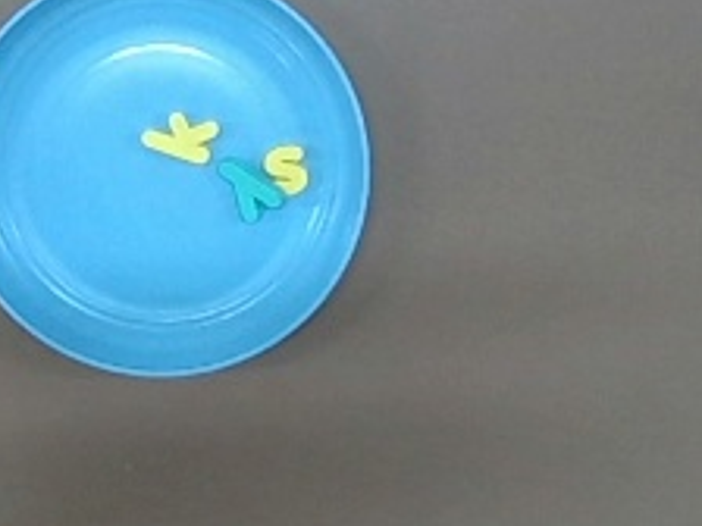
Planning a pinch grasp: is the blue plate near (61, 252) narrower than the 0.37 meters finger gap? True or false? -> true
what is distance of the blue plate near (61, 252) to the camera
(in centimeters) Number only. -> 59.1
